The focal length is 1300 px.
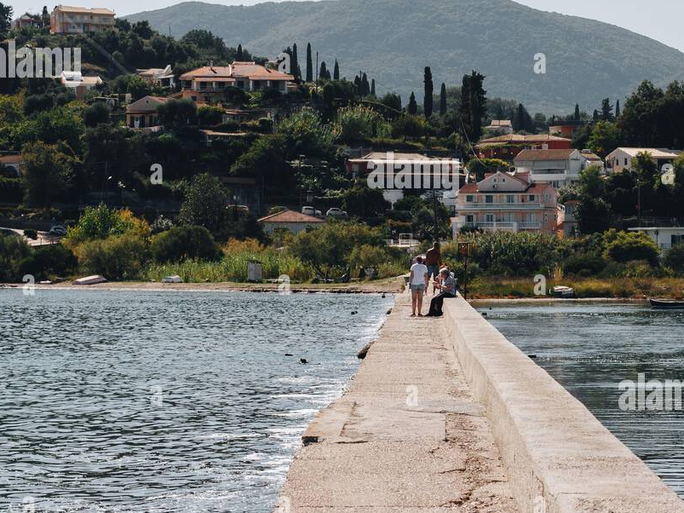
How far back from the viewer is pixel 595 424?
43.0 ft

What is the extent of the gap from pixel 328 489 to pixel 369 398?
22.3 feet

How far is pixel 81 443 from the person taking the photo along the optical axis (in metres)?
24.2

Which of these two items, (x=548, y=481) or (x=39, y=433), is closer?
(x=548, y=481)

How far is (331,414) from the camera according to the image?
17.8m

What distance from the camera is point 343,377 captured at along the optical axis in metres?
36.3

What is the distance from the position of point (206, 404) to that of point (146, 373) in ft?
34.1

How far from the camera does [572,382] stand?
122 feet

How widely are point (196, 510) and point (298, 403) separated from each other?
1348cm

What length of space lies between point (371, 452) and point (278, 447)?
7.82m

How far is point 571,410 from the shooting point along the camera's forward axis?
1416 cm

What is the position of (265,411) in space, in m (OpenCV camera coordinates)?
(-1.67, 3.39, 28.85)

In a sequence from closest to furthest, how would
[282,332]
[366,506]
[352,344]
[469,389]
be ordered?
[366,506] < [469,389] < [352,344] < [282,332]

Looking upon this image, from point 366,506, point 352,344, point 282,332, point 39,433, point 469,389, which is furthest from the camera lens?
point 282,332

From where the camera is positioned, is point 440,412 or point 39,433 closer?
point 440,412

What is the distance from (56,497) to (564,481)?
33.0 feet

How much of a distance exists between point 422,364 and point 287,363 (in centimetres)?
1806

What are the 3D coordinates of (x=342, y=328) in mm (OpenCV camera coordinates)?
(50, 3484, 63360)

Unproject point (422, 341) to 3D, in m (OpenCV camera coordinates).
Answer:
(1.92, 2.03, 31.24)

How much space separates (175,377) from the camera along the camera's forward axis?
39.2 meters

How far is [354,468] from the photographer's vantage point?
46.1ft

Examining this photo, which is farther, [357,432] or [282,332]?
[282,332]

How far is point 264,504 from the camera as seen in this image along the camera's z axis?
16797 mm
